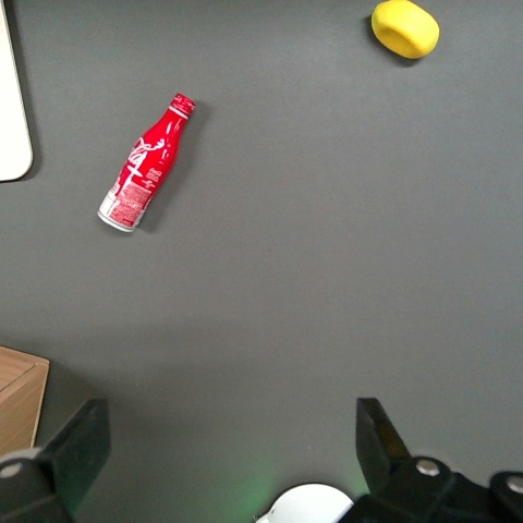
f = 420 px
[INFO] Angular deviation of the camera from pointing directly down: 10 degrees
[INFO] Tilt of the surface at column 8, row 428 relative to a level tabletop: 89 degrees
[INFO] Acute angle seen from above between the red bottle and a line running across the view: 55 degrees
